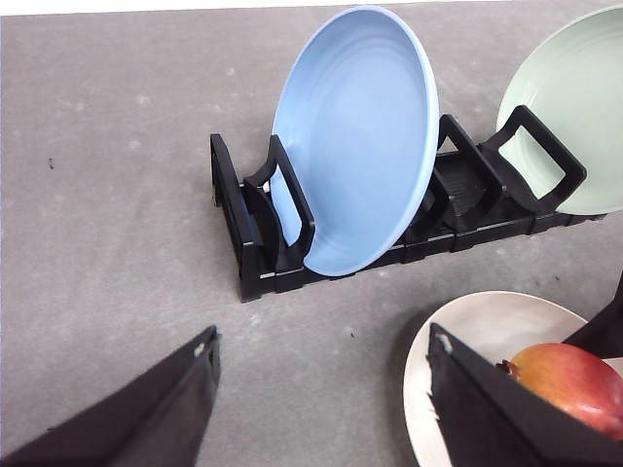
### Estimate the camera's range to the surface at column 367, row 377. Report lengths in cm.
About 34.5 centimeters.

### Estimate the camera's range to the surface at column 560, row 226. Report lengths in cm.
About 47.8 centimeters.

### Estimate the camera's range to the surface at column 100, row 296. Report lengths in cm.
About 35.5 centimeters.

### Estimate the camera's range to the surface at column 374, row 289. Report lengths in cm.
About 39.6 centimeters.

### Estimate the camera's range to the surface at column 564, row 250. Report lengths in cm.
About 45.7 centimeters.

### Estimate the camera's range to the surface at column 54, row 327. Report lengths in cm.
About 33.4 centimeters.

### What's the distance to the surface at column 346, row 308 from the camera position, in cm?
About 38.0 centimeters.

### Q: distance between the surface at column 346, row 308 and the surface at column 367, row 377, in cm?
About 6.1 centimeters.

